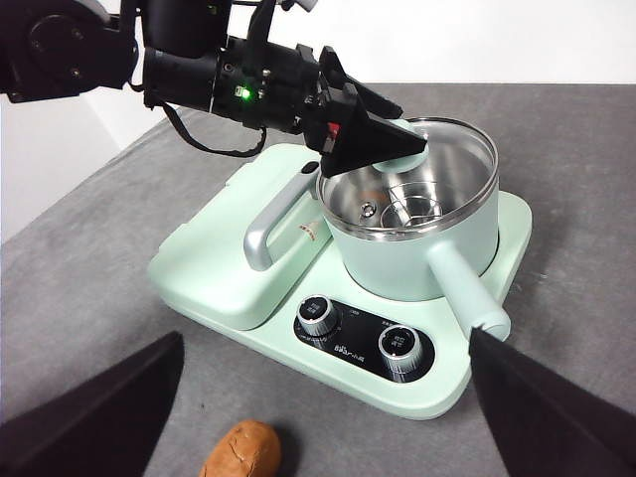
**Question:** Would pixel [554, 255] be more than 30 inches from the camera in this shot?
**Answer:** no

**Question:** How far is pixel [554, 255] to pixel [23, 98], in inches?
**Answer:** 18.6 inches

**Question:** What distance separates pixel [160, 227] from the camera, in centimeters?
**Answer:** 70.9 centimeters

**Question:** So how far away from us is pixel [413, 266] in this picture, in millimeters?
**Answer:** 368 millimeters

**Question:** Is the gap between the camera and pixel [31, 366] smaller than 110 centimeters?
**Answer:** yes

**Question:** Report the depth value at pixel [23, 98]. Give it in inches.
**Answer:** 10.9 inches

